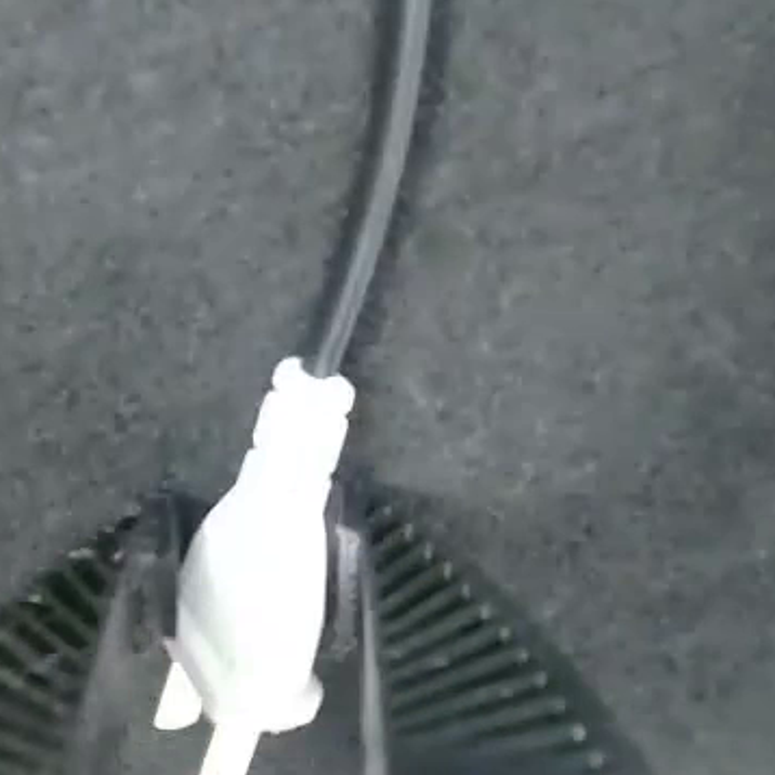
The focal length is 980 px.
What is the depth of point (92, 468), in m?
0.118
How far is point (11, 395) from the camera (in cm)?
11.4
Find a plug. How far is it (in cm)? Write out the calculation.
Location: (260, 589)
Opposite edges: (181, 571), (325, 590)
Size in pixels = sqrt((325 - 181)**2 + (590 - 571)**2) = 145 px
Physical size ~ 1.8 cm
Distance from the camera = focal length * physical size / size in pixels = 980 * 1.8 / 145 = 12.2 cm
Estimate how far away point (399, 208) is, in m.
0.100
